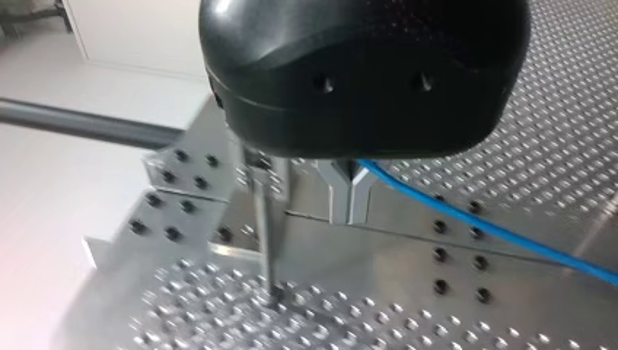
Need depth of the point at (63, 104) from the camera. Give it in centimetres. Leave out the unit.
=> 160.3
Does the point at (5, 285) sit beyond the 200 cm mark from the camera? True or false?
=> False
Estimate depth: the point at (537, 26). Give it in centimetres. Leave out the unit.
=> 67.7
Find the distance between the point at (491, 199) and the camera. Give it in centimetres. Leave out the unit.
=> 40.6
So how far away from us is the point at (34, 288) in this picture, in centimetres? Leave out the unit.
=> 110.0
